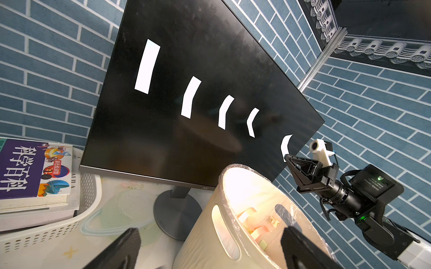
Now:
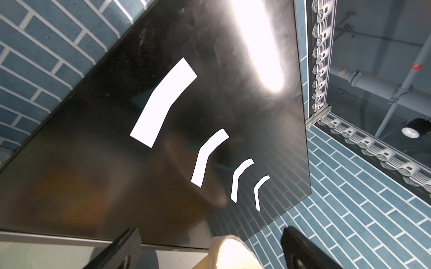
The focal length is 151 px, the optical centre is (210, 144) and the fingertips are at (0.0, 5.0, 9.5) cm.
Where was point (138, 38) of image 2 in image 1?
[122, 38]
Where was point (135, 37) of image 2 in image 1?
[121, 39]
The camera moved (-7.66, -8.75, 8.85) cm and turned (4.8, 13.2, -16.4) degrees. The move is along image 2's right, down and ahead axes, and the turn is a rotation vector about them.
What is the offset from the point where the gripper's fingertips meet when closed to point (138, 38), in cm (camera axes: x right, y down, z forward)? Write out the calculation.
In image 1: (122, 38)
Lens distortion: small, but non-square pixels can throw off triangulation
Depth: about 10.5 cm
Right of the camera: about -5.0 cm
Down from the camera: about -6.9 cm
From the fingertips = (right, down, depth) - fingertips = (-5.0, -6.9, 10.5) - (0.0, 5.0, 9.5) = (-5.0, -11.9, 1.0) cm
Between the fingers? no
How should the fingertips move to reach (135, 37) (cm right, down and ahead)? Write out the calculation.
In image 1: (121, 39)
Lens distortion: small, but non-square pixels can throw off triangulation
Depth: about 10.5 cm
Right of the camera: about -5.2 cm
Down from the camera: about -7.0 cm
From the fingertips = (right, down, depth) - fingertips = (-5.2, -7.0, 10.5) - (0.0, 5.0, 9.5) = (-5.2, -12.0, 1.0) cm
Between the fingers? no
